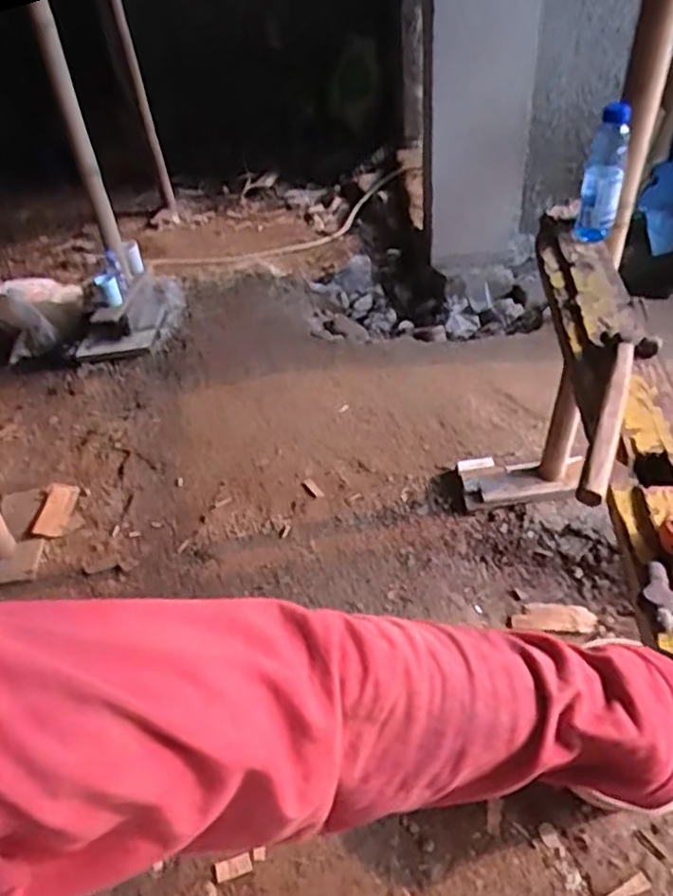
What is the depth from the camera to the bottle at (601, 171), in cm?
118.0
